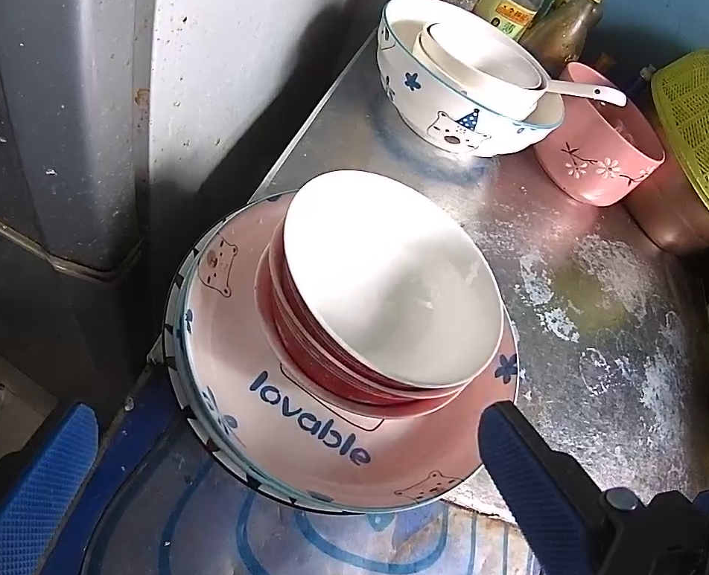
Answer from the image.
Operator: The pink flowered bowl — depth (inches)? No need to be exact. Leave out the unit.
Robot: 16
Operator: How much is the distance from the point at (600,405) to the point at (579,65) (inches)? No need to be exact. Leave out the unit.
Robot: 15
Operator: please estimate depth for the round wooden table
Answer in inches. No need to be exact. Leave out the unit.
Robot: not in view
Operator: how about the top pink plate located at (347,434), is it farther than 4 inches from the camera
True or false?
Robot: true
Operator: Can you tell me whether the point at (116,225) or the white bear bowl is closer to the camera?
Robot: point at (116,225)
